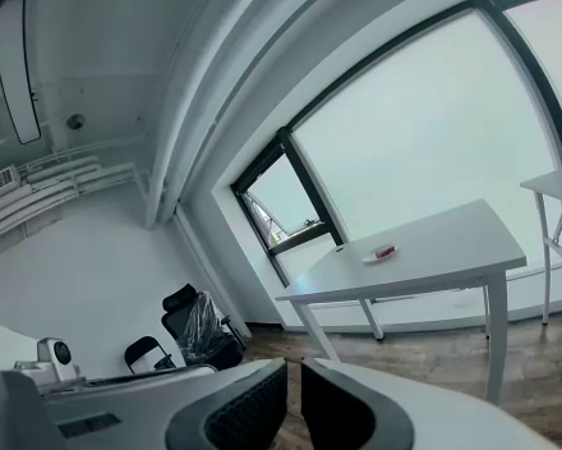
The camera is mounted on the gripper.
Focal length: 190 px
Q1. Where in the image can you see the plate?
A1. 372,255

Q2. From this vantage point, how far off is the spot at pixel 160,189? Tell me briefly.
A2. 1.74 m.

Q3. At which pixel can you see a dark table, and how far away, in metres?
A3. No dark table in view, so I can't say.

Q4. Find the real distance, not the image one, between the spot at pixel 363,129 and the table near 456,252. Tell me briefly.
A4. Looks like 1.10 m.

